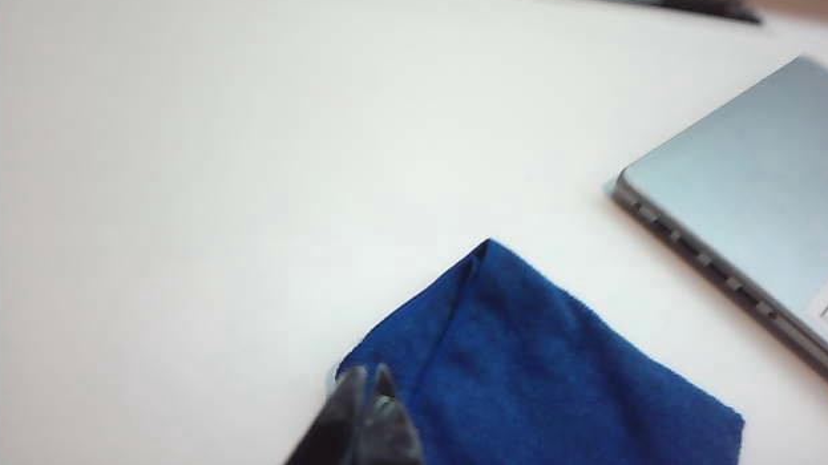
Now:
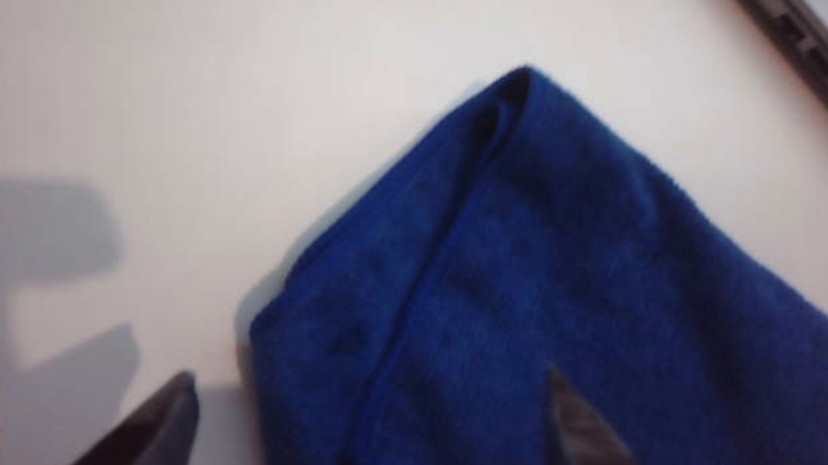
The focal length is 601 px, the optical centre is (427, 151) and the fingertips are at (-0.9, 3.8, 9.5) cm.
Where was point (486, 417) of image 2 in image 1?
[473, 431]
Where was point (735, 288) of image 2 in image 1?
[633, 368]
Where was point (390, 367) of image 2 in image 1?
[416, 401]
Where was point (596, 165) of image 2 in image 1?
[532, 291]
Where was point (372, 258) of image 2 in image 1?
[403, 339]
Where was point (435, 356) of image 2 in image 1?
[442, 397]
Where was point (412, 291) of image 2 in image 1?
[427, 364]
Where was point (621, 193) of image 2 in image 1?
[550, 308]
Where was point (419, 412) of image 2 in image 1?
[433, 427]
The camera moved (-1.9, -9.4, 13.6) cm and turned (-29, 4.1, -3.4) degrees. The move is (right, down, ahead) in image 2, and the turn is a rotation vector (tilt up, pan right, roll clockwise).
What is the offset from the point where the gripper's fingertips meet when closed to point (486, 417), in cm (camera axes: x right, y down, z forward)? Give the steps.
Same point in image 1: (473, 431)
Lens distortion: small
Corrected for the turn = (473, 431) rotated by (29, -4.1, 3.4) degrees = (420, 109)
Disparity in y = 109 − 417 = -308 px
Pixels from centre = 109 − 151 = -42 px
Depth = (focal length × move down − pixels from centre × move ahead) ÷ disparity = (601 × (-9.4) − (-42) × 13.6) ÷ (-308) = (-5649.4 − (-571.2)) ÷ (-308) = -5078.2 ÷ (-308) = 16.5 cm
Right of the camera = (x − centre x) × depth ÷ focal length = (486 − 427) × 16.5 ÷ 601 = 1.6 cm
Down from the camera = (y − centre y) × depth ÷ focal length = (417 − 151) × 16.5 ÷ 601 = 7.3 cm
Offset = (right, down, depth) − fingertips = (1.6, 7.3, 16.5) − (-0.9, 3.8, 9.5) = (2.5, 3.5, 7.0) cm
Between the fingers? no
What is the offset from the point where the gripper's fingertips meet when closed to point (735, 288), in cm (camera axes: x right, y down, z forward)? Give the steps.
Same point in image 1: (633, 368)
Lens distortion: small
Corrected for the turn = (633, 368) rotated by (29, -4.1, 3.4) degrees = (573, 63)
Disparity in y = 63 − 288 = -225 px
Pixels from centre = 63 − 151 = -88 px
Depth = (focal length × move down − pixels from centre × move ahead) ÷ disparity = (601 × (-9.4) − (-88) × 13.6) ÷ (-225) = (-5649.4 − (-1196.8)) ÷ (-225) = -4452.6 ÷ (-225) = 19.8 cm
Right of the camera = (x − centre x) × depth ÷ focal length = (735 − 427) × 19.8 ÷ 601 = 10.1 cm
Down from the camera = (y − centre y) × depth ÷ focal length = (288 − 151) × 19.8 ÷ 601 = 4.5 cm
Offset = (right, down, depth) − fingertips = (10.1, 4.5, 19.8) − (-0.9, 3.8, 9.5) = (11.0, 0.7, 10.3) cm
Between the fingers? no
